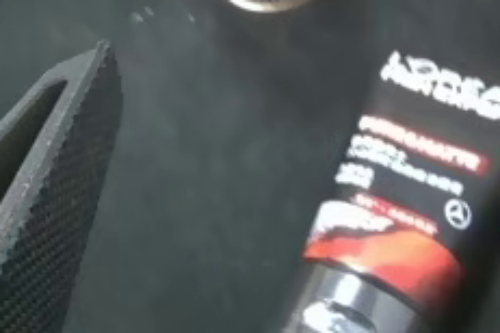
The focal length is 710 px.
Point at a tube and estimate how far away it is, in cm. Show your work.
Location: (453, 132)
Edges: (336, 190), (484, 256)
Size in pixels = sqrt((484 - 336)**2 + (256 - 190)**2) = 162 px
Actual size ~ 5.6 cm
Distance from the camera = focal length * actual size / size in pixels = 710 * 5.6 / 162 = 24.5 cm
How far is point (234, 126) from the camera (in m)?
0.293
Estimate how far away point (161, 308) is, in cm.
27.6
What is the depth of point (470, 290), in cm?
25.3
